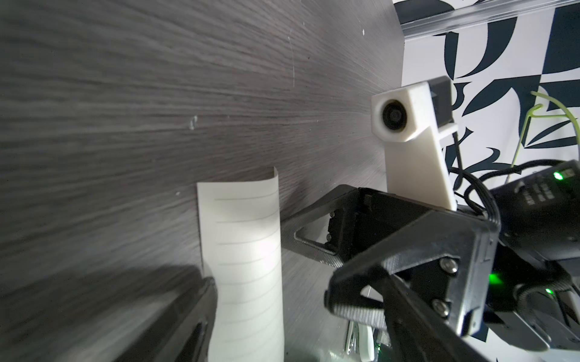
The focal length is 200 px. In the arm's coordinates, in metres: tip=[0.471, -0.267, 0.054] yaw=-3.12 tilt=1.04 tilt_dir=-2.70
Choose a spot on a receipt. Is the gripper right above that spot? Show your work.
Receipt: pixel (242, 251)
Going straight down, the gripper lands at: (257, 271)
Gap right in the picture ≈ -0.007 m
Gap up in the picture ≈ 0.013 m
Picture right, in the arm's axes = (cos(yaw), sin(yaw)) = (cos(-3.12), sin(-3.12)) = (-1.000, -0.022)
Picture up, in the arm's axes = (-sin(yaw), cos(yaw)) = (0.022, -1.000)
Move = gap right × picture right + gap up × picture up = -0.007 × (-1.000, -0.022) + 0.013 × (0.022, -1.000) = (0.007, -0.013) m
Target = tip + move = (0.471, -0.267) + (0.007, -0.013) = (0.478, -0.280) m
Distance to move = √(0.007² + (-0.013)²) = 0.015 m
Lined up (within 0.02 m)? 0.015 < 0.02, so yes
